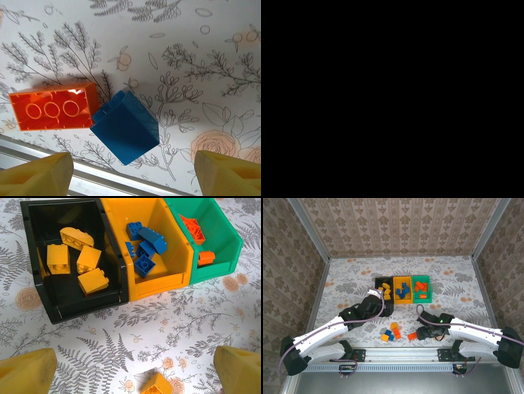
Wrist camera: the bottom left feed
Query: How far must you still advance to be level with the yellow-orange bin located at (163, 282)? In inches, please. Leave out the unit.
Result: 7
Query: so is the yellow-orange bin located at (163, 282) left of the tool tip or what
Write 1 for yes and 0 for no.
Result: 0
